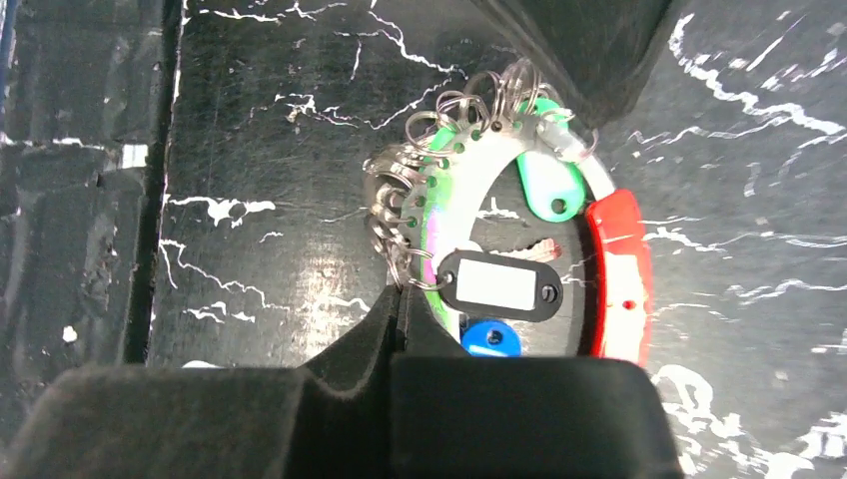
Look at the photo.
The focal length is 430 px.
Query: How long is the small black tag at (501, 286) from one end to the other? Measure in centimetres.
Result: 4.6 centimetres
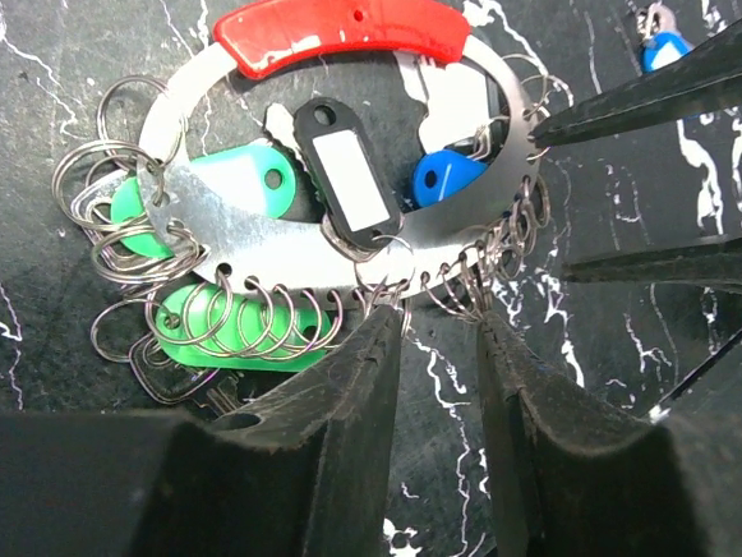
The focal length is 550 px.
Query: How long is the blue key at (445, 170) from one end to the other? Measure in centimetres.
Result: 2.2 centimetres
